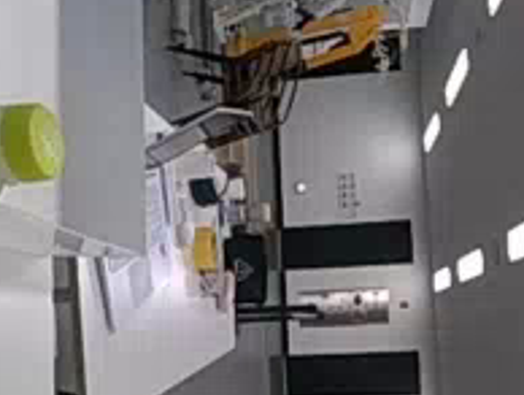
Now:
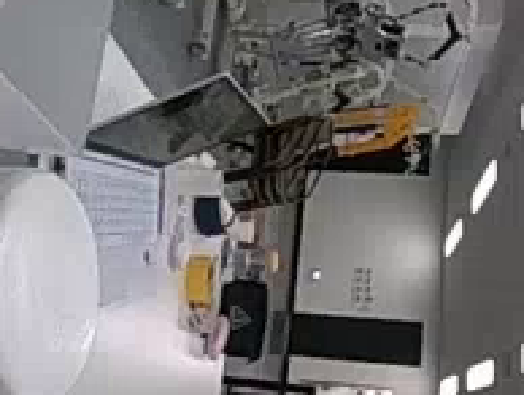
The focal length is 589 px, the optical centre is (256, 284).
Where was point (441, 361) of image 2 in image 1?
[432, 254]
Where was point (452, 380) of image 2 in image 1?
[444, 272]
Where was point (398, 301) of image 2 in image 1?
[384, 202]
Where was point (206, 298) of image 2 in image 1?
[213, 264]
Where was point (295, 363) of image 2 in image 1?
[292, 277]
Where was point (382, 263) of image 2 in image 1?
[364, 166]
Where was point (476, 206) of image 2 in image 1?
[451, 99]
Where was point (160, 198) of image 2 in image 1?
[163, 193]
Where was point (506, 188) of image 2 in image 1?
[478, 76]
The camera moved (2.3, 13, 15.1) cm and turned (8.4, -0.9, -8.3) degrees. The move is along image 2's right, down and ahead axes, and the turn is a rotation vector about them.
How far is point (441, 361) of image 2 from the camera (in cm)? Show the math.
Same point in image 1: (432, 254)
Lens distortion: small
Without the rotation = (432, 254) rotated by (-8.4, 0.9, 8.3) degrees = (440, 367)
Parallax in y = 367 - 361 = 6 px, too small to triangulate
Depth by eye: about 844.1 cm
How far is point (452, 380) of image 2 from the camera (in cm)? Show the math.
Same point in image 1: (444, 272)
Lens distortion: small
Without the rotation = (444, 272) rotated by (-8.4, 0.9, 8.3) degrees = (450, 387)
Parallax in y = 387 - 380 = 7 px, too small to triangulate
Depth by eye: about 805.3 cm
